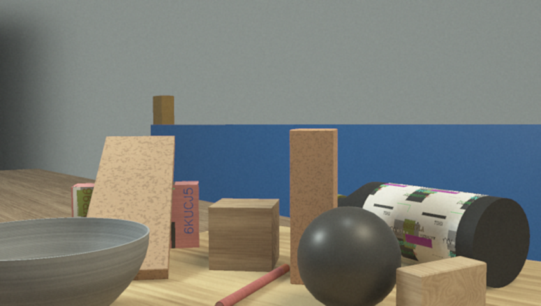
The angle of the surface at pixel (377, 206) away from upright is 30 deg.
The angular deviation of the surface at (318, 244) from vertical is 27 deg.
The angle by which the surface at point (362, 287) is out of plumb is 15 deg.
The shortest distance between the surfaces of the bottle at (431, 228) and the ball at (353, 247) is 5.7 centimeters.
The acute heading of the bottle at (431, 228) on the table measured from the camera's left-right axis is 58 deg.
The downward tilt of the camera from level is 3 deg.
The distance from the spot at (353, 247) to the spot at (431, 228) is 11.5 centimeters.
